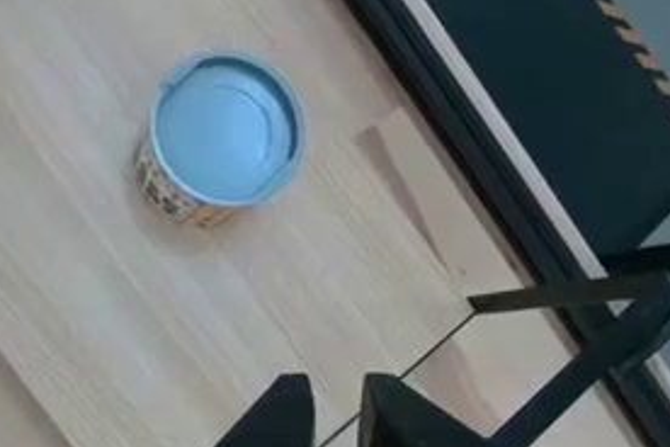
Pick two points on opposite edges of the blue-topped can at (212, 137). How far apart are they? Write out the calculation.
Actual size ~ 6.3 cm
Endpoints: (152, 107), (291, 176)
Size in pixels = sqrt((291 - 152)**2 + (176 - 107)**2) = 155 px
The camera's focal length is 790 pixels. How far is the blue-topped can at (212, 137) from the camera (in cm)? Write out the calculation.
Depth = focal length * actual size / size in pixels = 790 * 6.3 / 155 = 32.1 cm
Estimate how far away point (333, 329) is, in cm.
38.7
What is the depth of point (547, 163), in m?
1.43
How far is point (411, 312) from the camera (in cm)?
39.9
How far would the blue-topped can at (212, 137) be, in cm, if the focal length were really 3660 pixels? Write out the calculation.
Depth = focal length * actual size / size in pixels = 3660 * 6.3 / 155 = 148.8 cm
